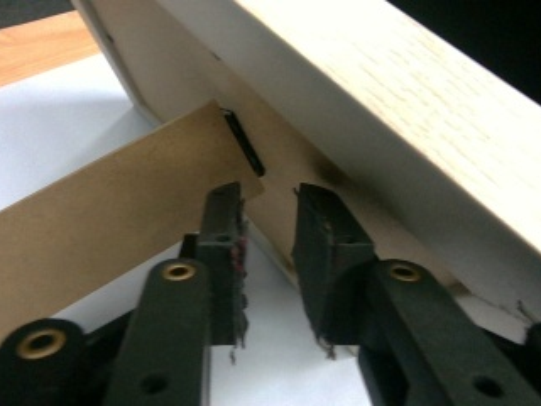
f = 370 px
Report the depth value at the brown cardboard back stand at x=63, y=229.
13.5 cm
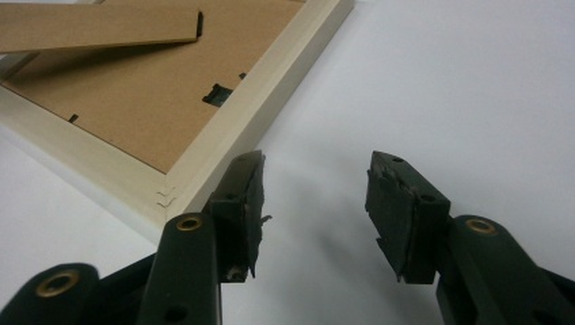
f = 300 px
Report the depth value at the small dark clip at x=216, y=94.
17.7 cm
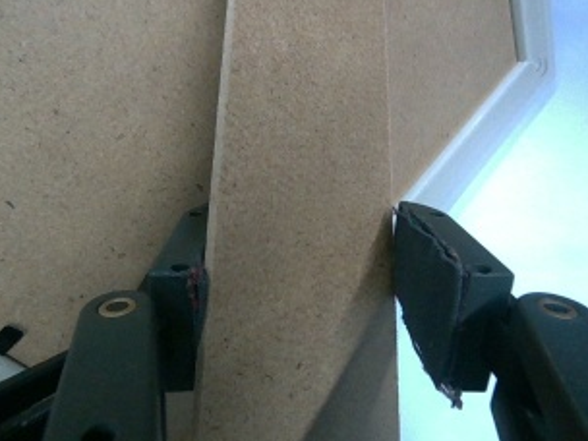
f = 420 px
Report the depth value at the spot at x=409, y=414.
15.3 cm
